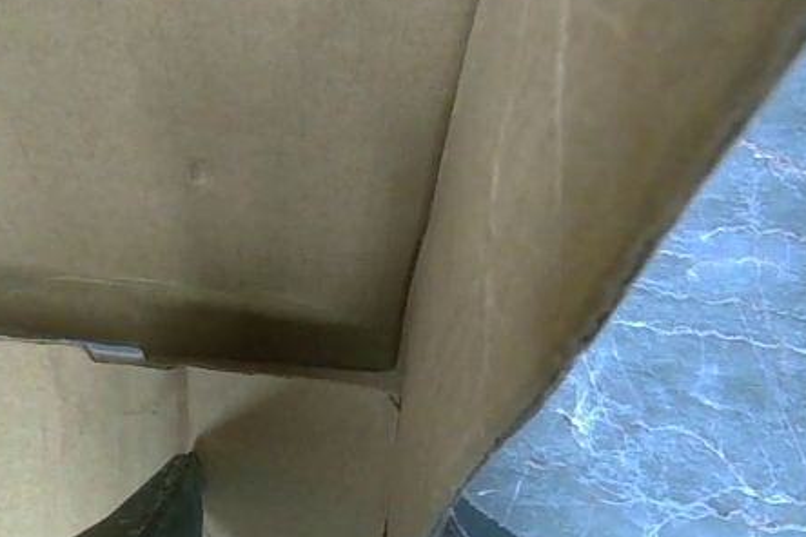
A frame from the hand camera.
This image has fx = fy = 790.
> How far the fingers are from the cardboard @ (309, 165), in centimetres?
Roughly 5.7cm
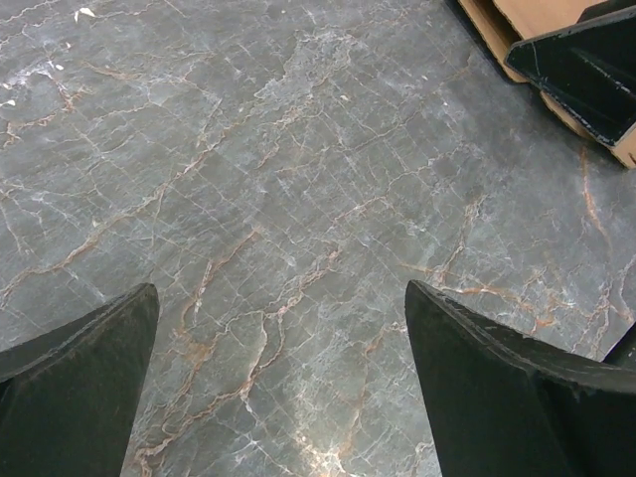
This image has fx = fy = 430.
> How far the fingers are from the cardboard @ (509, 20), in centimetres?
Roughly 30.2cm
